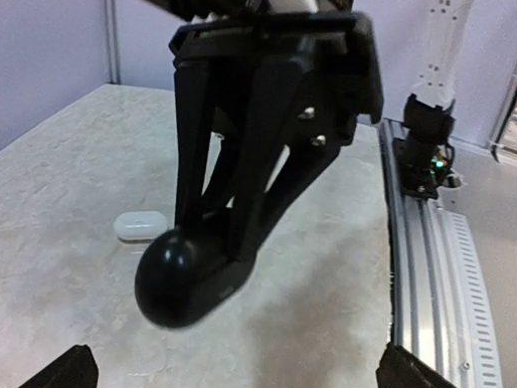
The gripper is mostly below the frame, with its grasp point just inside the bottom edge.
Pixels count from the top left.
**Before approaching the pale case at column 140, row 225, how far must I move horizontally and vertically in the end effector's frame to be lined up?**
To line the gripper up with the pale case at column 140, row 225 in its own frame, it should move 11.6 centimetres to the left and 11.5 centimetres down.

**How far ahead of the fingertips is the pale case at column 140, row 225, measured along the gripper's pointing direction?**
Projected onto the approach axis, the distance from the fingertips to the pale case at column 140, row 225 comes to 28.5 centimetres.

